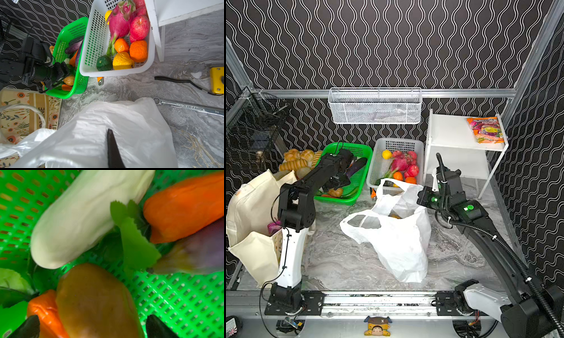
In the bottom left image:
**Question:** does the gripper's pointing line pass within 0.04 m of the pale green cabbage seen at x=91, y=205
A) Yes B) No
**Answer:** B)

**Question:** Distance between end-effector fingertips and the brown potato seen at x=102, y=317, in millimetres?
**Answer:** 9 mm

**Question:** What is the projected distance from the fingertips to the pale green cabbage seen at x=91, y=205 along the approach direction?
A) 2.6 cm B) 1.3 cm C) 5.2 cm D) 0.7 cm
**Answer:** A)

